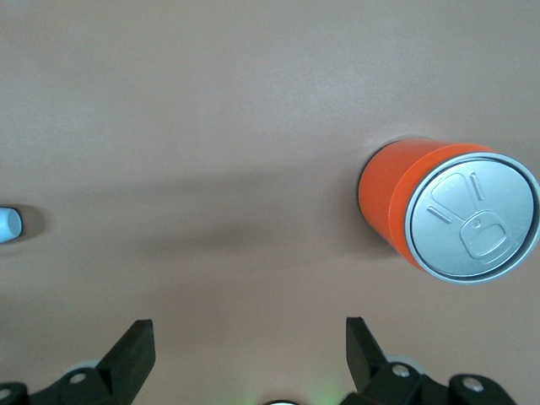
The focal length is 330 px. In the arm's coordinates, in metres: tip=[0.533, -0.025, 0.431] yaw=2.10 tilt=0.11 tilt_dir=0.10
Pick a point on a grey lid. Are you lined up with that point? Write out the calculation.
Grey lid: at (471, 218)
Spot straight below the gripper: (274, 185)
Offset right in the image ≈ 0.240 m
Offset up in the image ≈ -0.010 m
Image right, in the arm's axes = (cos(yaw), sin(yaw)) = (cos(2.10), sin(2.10)) = (-0.505, 0.863)
Image up, in the arm's axes = (-sin(yaw), cos(yaw)) = (-0.863, -0.505)
Move = offset right × image right + offset up × image up = 0.240 × (-0.505, 0.863) + (-0.010) × (-0.863, -0.505) = (-0.113, 0.212) m
New position = tip + move = (0.533, -0.025) + (-0.113, 0.212) = (0.420, 0.187) m
Length of the move = √((-0.113)² + 0.212²) = 0.240 m
Lined up (within 0.02 m)? 0.240 ≥ 0.02, so no
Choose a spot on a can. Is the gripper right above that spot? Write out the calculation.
Can: at (454, 206)
Spot straight below the gripper: (274, 185)
Offset right in the image ≈ 0.219 m
Offset up in the image ≈ 0.005 m (as if seen from straight overhead; perspective puts the point's pixel below the landing spot)
Image right, in the arm's axes = (cos(yaw), sin(yaw)) = (cos(2.10), sin(2.10)) = (-0.505, 0.863)
Image up, in the arm's axes = (-sin(yaw), cos(yaw)) = (-0.863, -0.505)
Move = offset right × image right + offset up × image up = 0.219 × (-0.505, 0.863) + 0.005 × (-0.863, -0.505) = (-0.115, 0.186) m
New position = tip + move = (0.533, -0.025) + (-0.115, 0.186) = (0.418, 0.161) m
Length of the move = √((-0.115)² + 0.186²) = 0.219 m
Lined up (within 0.02 m)? 0.219 ≥ 0.02, so no
